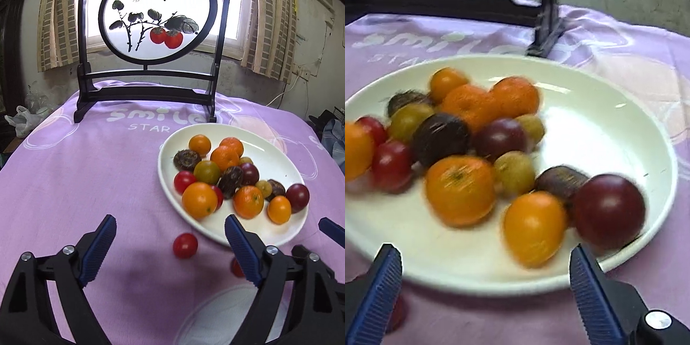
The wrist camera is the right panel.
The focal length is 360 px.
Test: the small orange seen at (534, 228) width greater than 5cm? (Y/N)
N.

